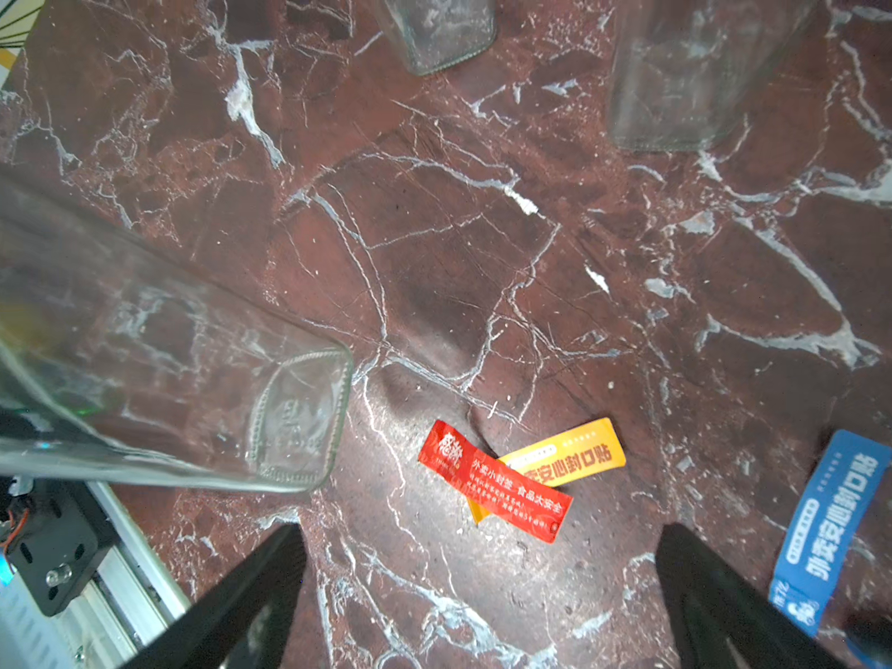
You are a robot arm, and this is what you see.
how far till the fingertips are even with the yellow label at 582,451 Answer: 74 millimetres
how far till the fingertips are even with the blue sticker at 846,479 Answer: 49 millimetres
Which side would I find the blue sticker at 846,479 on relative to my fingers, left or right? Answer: right
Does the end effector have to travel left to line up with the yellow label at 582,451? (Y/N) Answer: N
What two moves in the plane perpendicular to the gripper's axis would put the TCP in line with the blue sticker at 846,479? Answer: 148 millimetres right, 30 millimetres down
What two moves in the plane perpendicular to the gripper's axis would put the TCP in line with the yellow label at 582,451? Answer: 49 millimetres right, 40 millimetres down
